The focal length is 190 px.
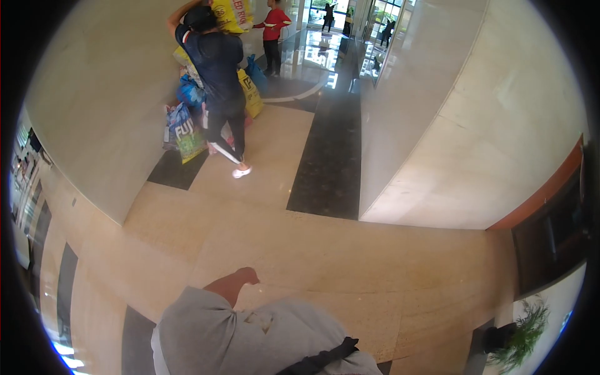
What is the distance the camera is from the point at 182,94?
1509 mm

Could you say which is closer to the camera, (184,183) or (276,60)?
(184,183)

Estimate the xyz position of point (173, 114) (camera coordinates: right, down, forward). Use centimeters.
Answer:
(-120.6, -68.9, 137.7)

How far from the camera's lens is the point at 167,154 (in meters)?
1.635

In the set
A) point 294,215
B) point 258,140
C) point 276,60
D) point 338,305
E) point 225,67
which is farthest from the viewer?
point 276,60

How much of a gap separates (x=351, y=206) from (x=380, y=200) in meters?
0.404

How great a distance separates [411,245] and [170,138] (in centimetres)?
254.9

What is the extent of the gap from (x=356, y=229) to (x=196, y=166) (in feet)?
5.324

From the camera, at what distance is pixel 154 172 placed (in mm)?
1582

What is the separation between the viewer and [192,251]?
131.3cm

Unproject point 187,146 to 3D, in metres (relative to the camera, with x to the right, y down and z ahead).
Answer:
(-1.138, -0.420, 1.584)

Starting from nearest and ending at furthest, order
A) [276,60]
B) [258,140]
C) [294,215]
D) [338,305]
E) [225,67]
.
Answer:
1. [225,67]
2. [338,305]
3. [294,215]
4. [258,140]
5. [276,60]

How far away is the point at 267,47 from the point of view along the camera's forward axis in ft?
7.706

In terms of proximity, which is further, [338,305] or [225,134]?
[225,134]

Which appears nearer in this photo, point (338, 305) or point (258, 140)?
point (338, 305)

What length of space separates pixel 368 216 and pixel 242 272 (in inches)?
46.51

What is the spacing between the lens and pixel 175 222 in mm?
1371

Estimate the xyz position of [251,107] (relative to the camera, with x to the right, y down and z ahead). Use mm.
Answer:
(-616, -950, 2030)

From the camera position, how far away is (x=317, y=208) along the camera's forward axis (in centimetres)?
163.9

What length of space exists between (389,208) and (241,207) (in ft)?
3.909

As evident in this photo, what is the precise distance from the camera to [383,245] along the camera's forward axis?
1443 mm

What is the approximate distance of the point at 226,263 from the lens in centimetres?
135.5

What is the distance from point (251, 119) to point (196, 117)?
0.645 m
